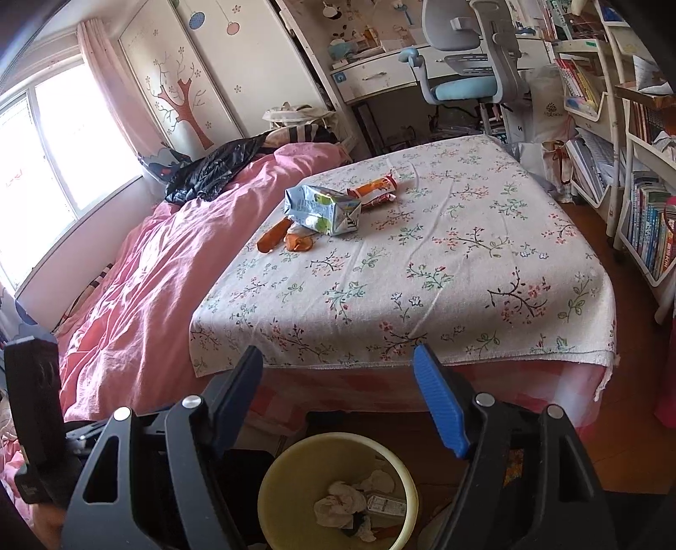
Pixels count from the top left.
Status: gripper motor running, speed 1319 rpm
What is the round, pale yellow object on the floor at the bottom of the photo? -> A trash bin
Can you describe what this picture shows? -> A gripper faces a bedroom with a table under a flower-patterned cloth holding some crumpled packaging, a bed with pink bedding by a window, and a desk and bookshelves behind.
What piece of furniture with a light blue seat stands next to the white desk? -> A chair stands next to the white desk.
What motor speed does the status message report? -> 1319 rpm
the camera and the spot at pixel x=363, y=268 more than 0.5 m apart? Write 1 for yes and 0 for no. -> 0
